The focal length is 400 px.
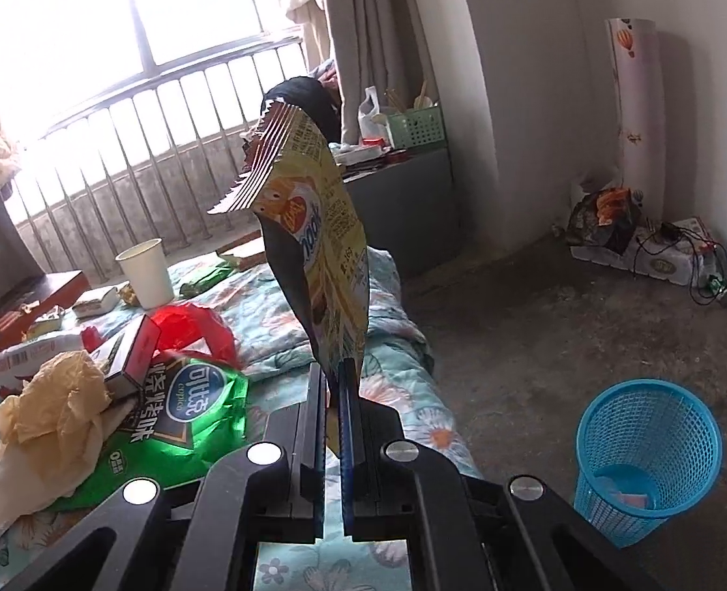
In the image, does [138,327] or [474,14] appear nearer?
[138,327]

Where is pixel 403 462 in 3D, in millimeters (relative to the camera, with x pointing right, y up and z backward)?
(8, -34, -76)

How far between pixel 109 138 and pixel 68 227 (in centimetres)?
62.9

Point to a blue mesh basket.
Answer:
(646, 447)

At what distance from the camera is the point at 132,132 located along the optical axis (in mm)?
1936

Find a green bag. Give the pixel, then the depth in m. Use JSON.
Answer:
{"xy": [183, 408], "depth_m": 0.284}

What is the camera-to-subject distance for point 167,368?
0.313m

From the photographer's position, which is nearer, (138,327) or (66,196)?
(138,327)

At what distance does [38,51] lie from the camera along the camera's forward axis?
1502 mm

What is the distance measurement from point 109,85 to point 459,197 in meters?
2.137

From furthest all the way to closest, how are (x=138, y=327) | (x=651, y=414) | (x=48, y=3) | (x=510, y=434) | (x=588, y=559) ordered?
(x=48, y=3), (x=510, y=434), (x=651, y=414), (x=138, y=327), (x=588, y=559)

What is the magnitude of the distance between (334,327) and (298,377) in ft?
0.796

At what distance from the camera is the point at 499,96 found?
3.784 ft

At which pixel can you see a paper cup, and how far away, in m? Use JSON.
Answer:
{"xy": [145, 274], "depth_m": 0.494}

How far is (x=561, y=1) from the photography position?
1083 millimetres

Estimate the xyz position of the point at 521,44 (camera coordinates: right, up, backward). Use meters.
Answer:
(0.560, 0.839, -1.101)

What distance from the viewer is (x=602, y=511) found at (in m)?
0.452

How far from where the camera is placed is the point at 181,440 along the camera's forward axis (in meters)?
0.256

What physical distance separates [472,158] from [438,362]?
29.87 inches

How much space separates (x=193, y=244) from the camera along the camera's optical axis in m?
2.351

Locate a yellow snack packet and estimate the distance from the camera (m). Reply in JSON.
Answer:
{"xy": [326, 239], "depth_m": 0.114}
